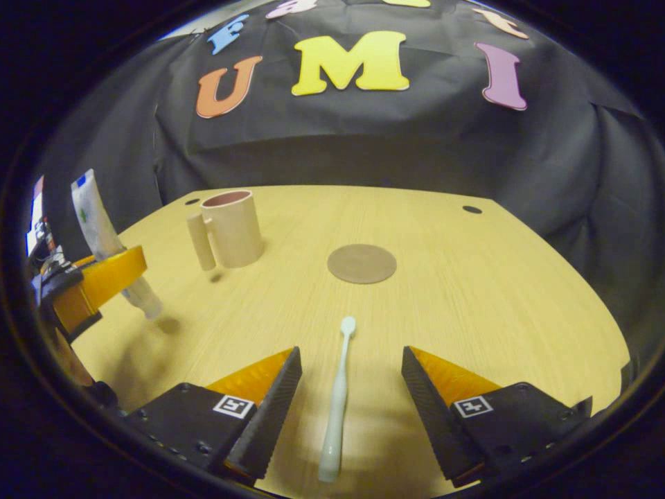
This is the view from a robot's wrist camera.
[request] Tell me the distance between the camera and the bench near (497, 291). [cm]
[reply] About 22.4 centimeters.
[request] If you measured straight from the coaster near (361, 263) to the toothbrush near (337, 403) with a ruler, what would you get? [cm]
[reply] About 20.8 centimeters.
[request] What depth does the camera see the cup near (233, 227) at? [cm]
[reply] About 27.9 centimeters.
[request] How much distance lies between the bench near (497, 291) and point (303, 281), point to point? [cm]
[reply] About 25.5 centimeters.
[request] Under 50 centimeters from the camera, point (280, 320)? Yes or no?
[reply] Yes.
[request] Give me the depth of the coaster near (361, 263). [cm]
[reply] About 30.3 centimeters.
